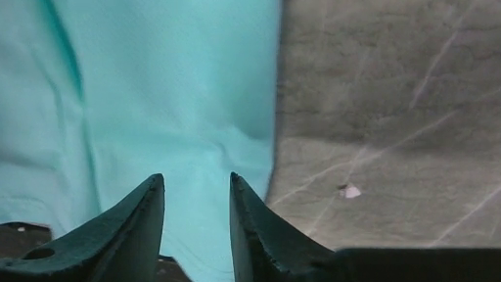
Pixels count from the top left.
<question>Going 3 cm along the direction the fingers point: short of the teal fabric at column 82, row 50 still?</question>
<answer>yes</answer>
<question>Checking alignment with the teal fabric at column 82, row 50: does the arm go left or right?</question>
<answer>left</answer>
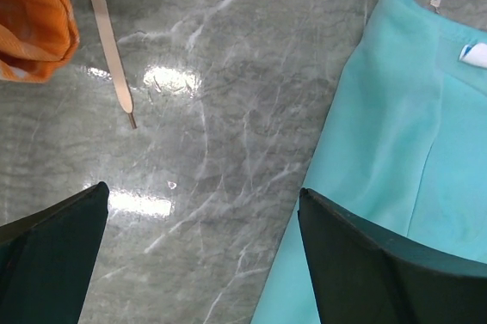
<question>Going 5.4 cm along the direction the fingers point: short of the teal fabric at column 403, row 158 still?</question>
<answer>yes</answer>
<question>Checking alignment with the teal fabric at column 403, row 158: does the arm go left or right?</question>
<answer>right</answer>
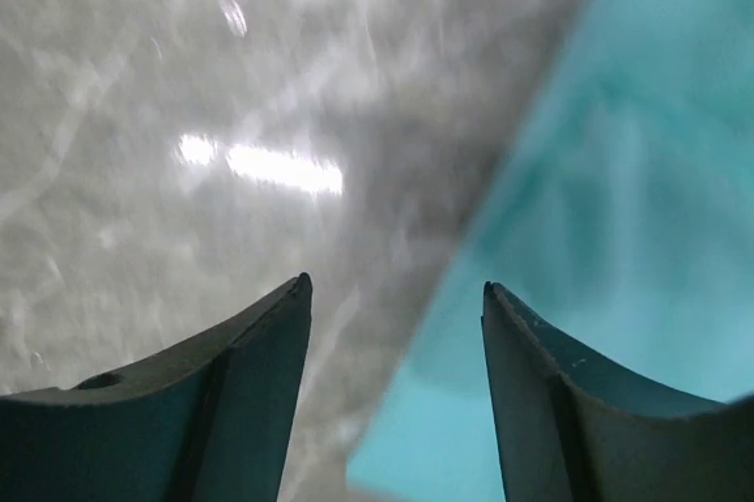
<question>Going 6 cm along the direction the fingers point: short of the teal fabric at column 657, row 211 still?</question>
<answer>no</answer>
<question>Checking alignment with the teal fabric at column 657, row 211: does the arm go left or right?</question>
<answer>right</answer>
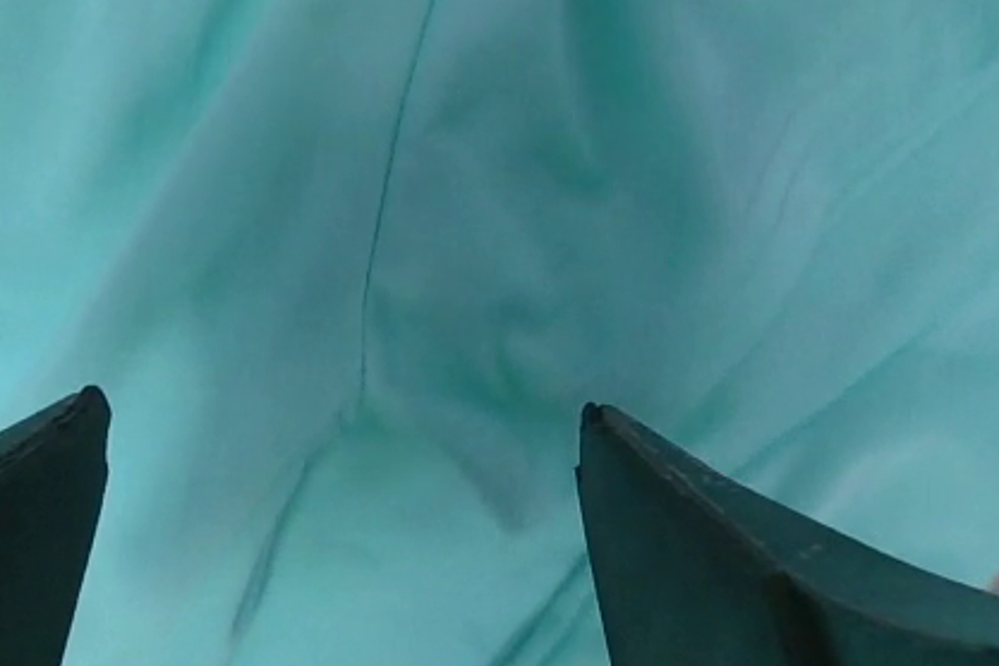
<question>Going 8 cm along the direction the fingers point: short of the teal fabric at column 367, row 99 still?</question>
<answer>no</answer>
